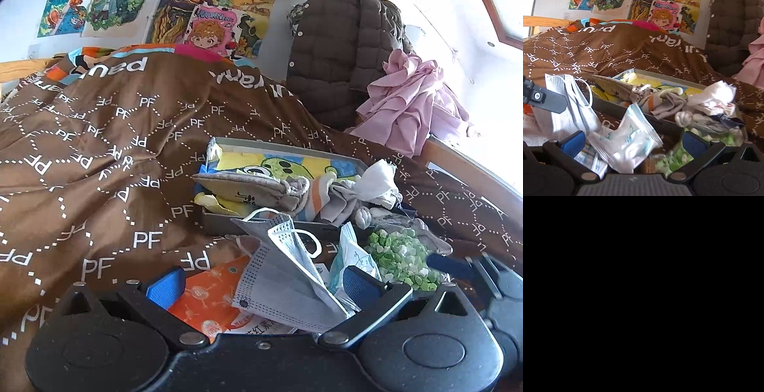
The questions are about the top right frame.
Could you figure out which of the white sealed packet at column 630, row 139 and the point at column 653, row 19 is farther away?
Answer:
the point at column 653, row 19
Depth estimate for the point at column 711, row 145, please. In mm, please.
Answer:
86 mm
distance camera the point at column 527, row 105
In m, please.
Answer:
0.177 m
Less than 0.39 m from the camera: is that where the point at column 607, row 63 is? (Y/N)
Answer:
N
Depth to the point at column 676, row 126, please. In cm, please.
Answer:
25.3 cm
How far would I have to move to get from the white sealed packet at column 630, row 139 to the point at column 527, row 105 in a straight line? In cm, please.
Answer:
16.0 cm
